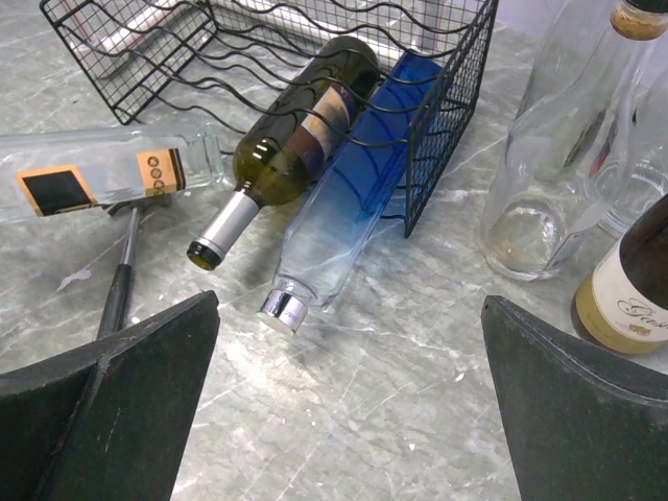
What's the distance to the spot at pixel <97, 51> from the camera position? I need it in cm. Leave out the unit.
55.4

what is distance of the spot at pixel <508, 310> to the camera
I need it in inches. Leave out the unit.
4.7

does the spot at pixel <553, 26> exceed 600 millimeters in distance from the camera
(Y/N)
N.

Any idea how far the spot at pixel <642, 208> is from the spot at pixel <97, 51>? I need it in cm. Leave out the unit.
63.3

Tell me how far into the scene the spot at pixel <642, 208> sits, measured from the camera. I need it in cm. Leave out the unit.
43.0

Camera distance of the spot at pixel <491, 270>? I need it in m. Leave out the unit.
0.413

